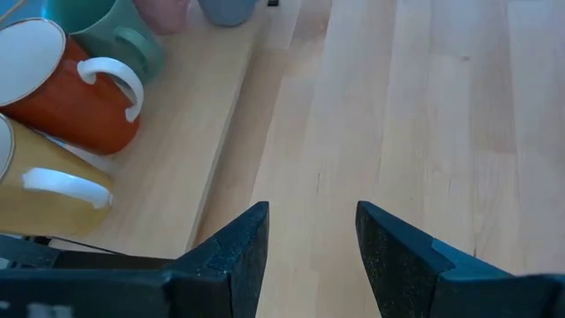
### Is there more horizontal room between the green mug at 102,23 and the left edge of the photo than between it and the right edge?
no

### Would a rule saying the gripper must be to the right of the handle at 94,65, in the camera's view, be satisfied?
yes

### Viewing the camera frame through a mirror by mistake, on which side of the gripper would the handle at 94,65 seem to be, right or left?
right

